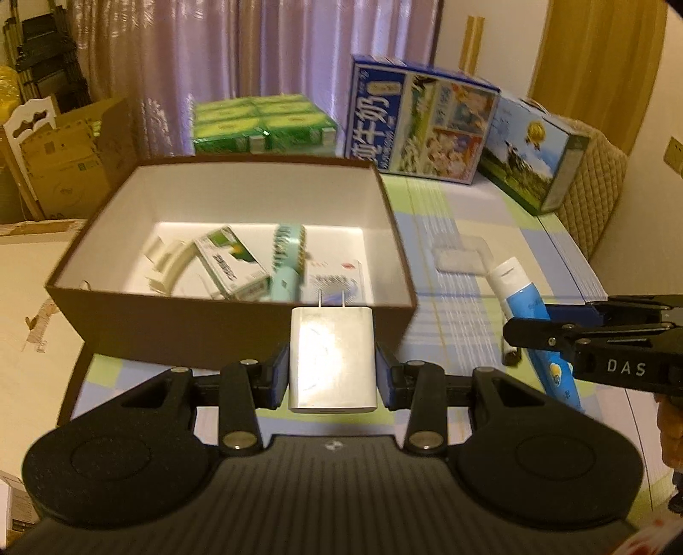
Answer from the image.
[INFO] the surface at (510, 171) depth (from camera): 60.0 centimetres.
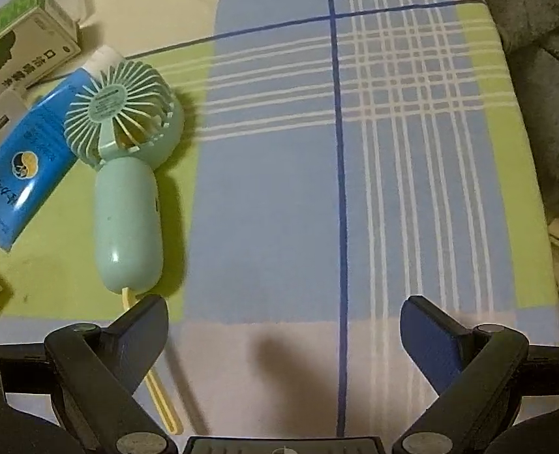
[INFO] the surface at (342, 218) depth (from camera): 22.3 centimetres.
